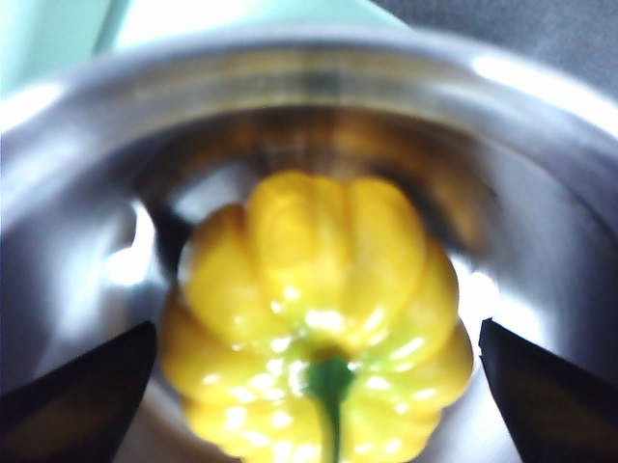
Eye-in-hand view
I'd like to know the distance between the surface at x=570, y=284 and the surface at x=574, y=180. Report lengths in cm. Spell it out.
four centimetres
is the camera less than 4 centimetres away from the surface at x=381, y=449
no
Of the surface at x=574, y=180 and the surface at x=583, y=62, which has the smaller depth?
the surface at x=574, y=180
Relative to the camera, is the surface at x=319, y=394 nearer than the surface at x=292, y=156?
yes
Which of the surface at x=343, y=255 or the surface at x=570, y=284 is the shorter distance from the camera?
the surface at x=343, y=255
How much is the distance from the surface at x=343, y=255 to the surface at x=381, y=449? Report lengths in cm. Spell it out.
five centimetres
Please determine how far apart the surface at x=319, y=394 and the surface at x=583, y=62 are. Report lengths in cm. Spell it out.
seventeen centimetres
